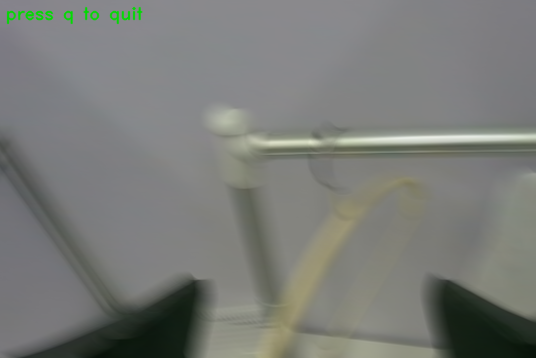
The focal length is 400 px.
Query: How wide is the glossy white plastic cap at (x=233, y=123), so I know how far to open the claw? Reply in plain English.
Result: My estimate is 1 inch.
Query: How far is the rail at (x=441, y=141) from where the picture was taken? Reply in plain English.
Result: 11 inches or so.
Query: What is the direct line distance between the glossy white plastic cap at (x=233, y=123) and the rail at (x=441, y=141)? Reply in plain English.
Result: approx 6 inches
